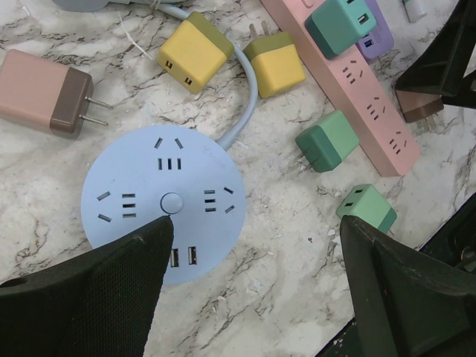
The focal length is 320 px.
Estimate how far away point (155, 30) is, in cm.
25.0
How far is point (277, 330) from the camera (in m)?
0.274
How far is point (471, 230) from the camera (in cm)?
39.4
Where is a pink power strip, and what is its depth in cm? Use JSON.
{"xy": [346, 79], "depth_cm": 29.7}
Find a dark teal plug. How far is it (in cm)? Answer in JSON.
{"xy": [327, 141], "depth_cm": 28.3}
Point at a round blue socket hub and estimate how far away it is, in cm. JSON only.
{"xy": [163, 172], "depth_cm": 21.6}
